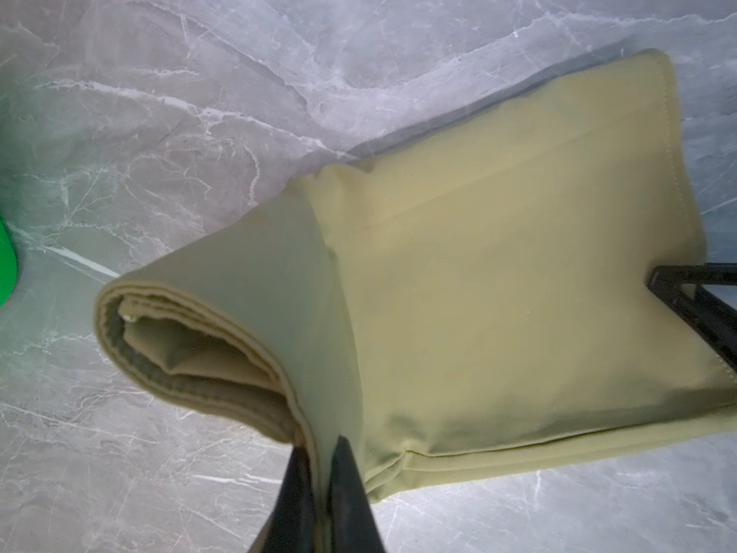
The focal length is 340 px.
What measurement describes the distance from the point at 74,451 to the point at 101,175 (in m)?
0.199

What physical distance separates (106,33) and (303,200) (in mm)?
189

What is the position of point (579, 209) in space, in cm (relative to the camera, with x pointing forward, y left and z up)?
(24.5, -13.7, 4.2)

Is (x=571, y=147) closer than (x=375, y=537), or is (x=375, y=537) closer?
(x=375, y=537)

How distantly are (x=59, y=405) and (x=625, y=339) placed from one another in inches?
16.06

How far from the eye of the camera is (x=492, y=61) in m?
0.241

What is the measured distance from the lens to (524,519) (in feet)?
0.857

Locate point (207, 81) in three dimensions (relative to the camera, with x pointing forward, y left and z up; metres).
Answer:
(0.227, 0.117, 0.132)

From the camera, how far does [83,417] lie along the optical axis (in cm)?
23.5

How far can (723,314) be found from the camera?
0.225 m

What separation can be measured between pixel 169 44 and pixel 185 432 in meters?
0.267

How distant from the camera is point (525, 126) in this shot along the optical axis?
23.8 cm

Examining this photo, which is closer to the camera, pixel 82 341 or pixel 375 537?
pixel 375 537

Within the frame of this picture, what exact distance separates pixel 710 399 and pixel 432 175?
0.227m

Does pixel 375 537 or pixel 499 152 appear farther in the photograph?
pixel 499 152

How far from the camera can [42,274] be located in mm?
225

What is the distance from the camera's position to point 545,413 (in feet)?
0.830

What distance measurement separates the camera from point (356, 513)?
0.225ft

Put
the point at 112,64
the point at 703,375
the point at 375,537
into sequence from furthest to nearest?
the point at 703,375
the point at 112,64
the point at 375,537

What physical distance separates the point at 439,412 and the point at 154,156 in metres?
0.267

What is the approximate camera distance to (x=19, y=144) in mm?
218

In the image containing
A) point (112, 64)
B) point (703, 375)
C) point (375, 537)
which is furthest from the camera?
point (703, 375)

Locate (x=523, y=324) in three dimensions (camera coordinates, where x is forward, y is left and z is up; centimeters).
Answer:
(24.6, -10.1, -3.0)
